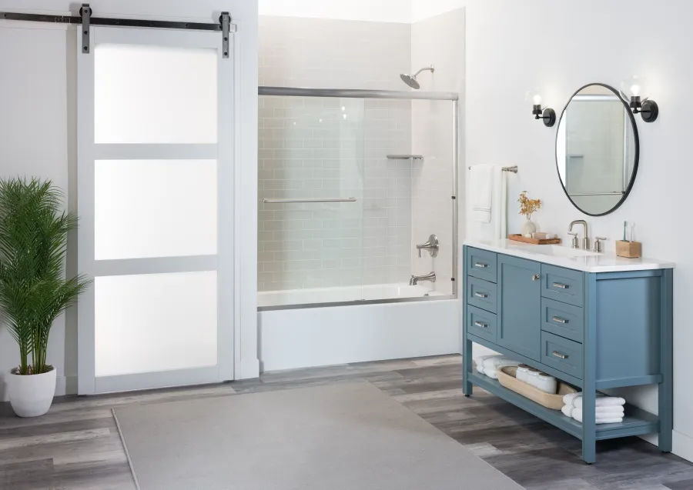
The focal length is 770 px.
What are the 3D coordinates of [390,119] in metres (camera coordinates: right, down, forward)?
(0.29, -0.82, 5.02)

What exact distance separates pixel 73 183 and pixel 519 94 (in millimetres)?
2588

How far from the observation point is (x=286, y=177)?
484 cm

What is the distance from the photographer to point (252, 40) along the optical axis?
451 centimetres

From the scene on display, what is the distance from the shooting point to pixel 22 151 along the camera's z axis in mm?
4160

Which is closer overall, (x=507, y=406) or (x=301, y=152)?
(x=507, y=406)

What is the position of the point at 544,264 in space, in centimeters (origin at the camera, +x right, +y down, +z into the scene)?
(90, 9, 350)

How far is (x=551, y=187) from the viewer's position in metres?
4.19

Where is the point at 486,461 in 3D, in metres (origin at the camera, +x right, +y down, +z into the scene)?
(0.59, 0.92, 3.25)

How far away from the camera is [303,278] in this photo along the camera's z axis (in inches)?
193

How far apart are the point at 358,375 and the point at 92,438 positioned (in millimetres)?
1654

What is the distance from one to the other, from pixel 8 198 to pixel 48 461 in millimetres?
1417

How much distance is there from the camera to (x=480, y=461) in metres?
3.25

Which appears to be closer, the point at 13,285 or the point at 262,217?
the point at 13,285

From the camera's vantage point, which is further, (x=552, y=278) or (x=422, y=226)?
(x=422, y=226)

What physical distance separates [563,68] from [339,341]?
2135mm

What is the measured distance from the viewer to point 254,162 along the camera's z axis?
4551mm

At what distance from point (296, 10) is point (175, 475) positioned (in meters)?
3.79

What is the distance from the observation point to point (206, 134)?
4.49 m

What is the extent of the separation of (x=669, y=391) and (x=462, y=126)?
7.81 feet

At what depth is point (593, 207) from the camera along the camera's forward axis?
383 cm
